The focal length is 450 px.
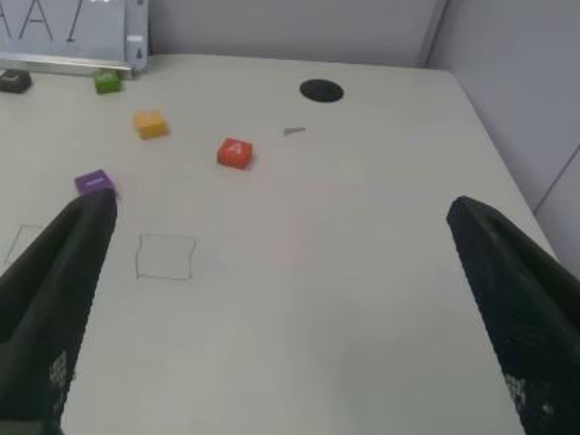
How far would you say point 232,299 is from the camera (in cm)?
36.4

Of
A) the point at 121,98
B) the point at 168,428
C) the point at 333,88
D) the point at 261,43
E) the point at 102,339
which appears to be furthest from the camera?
the point at 261,43

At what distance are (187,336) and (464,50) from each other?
556 millimetres

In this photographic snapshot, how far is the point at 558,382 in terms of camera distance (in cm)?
8.5

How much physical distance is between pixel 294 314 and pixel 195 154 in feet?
0.730

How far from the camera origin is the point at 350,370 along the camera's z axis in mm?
334

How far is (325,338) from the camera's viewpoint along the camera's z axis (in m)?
0.351

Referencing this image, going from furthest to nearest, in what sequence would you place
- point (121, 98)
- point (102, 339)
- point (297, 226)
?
point (121, 98) > point (297, 226) > point (102, 339)

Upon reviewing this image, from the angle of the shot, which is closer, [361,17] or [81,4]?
[81,4]

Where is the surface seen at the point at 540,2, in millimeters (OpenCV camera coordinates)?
(264, -229, 510)

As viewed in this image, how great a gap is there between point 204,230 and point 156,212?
0.051m

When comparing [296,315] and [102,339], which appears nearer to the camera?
[102,339]

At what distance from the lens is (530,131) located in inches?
20.56

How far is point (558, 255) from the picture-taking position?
1.562 feet

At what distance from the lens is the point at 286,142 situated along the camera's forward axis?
20.60 inches

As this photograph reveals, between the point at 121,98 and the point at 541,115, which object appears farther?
the point at 121,98

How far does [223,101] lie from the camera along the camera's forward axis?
0.572 meters

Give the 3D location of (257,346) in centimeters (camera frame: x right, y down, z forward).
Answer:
(-2.5, 9.7, 33.8)

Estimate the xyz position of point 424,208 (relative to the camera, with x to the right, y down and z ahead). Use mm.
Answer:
(134, -9, 472)

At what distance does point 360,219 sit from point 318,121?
16.6 cm

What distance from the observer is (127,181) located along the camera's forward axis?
0.447m

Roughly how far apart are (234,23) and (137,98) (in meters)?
0.188

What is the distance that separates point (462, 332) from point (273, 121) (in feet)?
1.034
